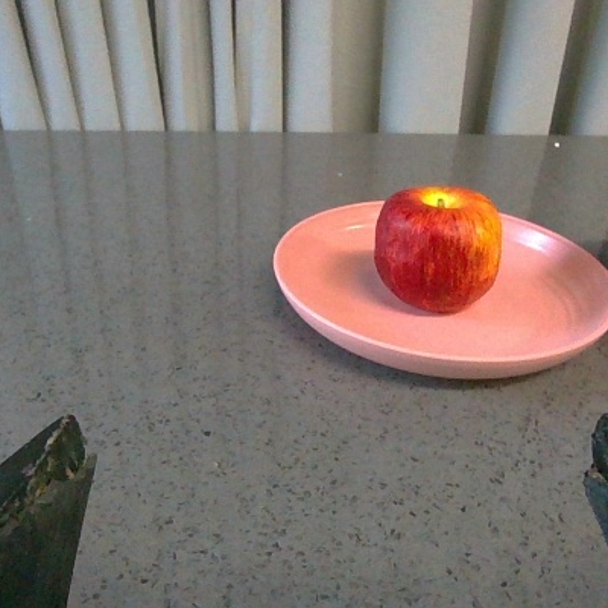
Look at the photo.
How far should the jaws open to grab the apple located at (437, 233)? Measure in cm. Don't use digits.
Seven centimetres.

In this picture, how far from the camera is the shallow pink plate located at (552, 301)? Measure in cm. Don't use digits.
Thirty-six centimetres.

